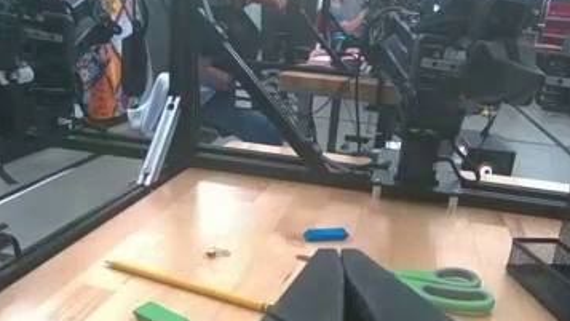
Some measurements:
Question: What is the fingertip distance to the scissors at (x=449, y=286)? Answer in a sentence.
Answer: The straight-line distance between the gripper tips and the scissors at (x=449, y=286) is 41.2 centimetres.

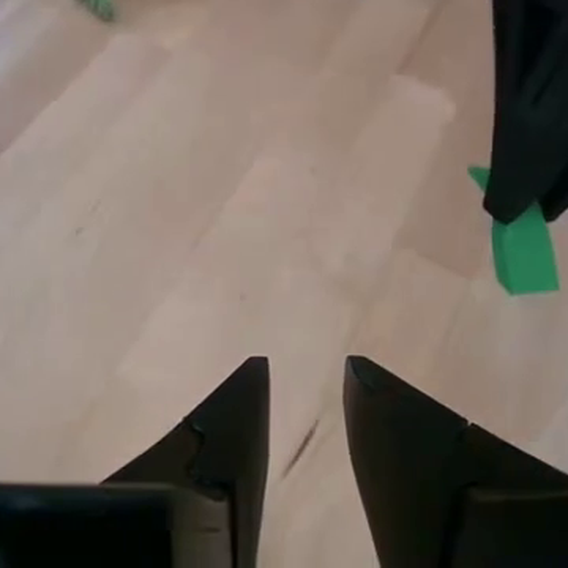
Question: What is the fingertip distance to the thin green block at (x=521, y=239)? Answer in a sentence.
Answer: The straight-line distance between the gripper tips and the thin green block at (x=521, y=239) is 11.1 centimetres.

